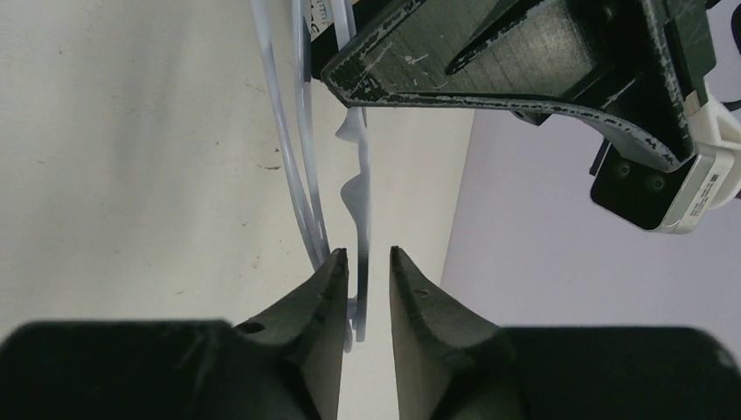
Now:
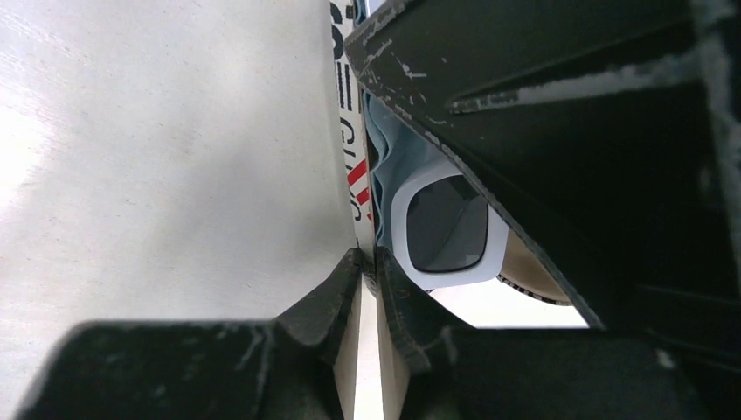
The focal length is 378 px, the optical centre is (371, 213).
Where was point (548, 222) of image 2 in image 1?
moved
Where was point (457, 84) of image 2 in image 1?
moved
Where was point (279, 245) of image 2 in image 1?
[235, 26]
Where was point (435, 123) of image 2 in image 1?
moved
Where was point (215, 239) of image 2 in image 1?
[207, 17]
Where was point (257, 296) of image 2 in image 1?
[232, 53]
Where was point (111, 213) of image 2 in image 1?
out of view
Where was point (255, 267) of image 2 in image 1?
[227, 36]
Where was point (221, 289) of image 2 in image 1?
[215, 46]
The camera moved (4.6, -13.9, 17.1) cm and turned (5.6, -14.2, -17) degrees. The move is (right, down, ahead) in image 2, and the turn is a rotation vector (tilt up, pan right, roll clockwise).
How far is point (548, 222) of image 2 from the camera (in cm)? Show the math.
In image 1: it moved, so can't triangulate
Estimated depth ≈ 6.7 cm
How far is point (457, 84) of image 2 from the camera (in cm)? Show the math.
In image 1: it moved, so can't triangulate
Estimated depth ≈ 6.7 cm
